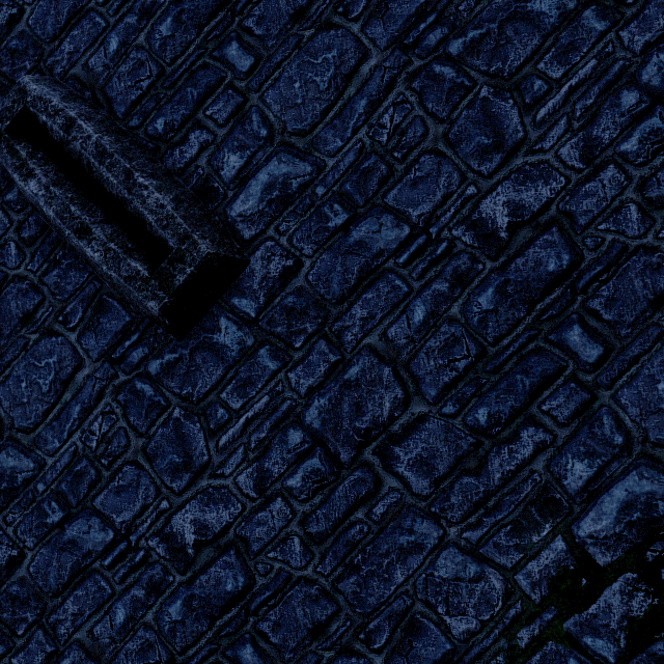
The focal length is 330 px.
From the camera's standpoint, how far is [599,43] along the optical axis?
244cm

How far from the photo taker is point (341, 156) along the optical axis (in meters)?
2.66

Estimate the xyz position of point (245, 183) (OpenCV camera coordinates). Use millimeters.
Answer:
(-718, -1234, 2752)

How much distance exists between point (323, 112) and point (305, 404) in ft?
7.72

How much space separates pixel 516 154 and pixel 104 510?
4.39m

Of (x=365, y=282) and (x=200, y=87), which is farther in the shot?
(x=200, y=87)

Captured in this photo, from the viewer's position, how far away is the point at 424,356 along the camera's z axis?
2.53 m

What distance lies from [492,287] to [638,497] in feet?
5.81

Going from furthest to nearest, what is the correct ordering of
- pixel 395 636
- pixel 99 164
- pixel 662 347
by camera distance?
pixel 99 164 > pixel 395 636 > pixel 662 347

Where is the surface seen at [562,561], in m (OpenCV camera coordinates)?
(1.65, 1.64, 2.37)

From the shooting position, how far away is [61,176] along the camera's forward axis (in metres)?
2.78

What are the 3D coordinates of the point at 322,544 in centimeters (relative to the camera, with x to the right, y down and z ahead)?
(-8, 165, 259)

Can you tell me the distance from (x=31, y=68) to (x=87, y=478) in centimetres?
373

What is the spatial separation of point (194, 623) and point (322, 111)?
428 cm

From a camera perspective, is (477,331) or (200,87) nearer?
(477,331)

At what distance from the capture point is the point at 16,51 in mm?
3066

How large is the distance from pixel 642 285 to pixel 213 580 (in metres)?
3.95

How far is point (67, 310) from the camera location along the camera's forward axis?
2.92 m

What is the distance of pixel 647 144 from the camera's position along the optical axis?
93.8 inches

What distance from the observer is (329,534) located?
2.58 m

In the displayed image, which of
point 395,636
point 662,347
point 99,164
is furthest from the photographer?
point 99,164

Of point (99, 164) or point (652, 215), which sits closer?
point (652, 215)

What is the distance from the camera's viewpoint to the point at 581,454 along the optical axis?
7.80 feet
